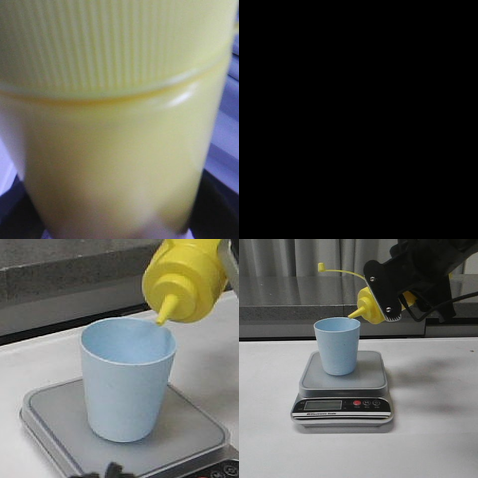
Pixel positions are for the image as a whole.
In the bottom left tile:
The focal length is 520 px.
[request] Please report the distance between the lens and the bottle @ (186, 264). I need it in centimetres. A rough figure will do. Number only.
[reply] 38
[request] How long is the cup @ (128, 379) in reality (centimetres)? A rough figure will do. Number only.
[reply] 10
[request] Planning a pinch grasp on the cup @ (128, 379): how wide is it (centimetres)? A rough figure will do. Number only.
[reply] 7
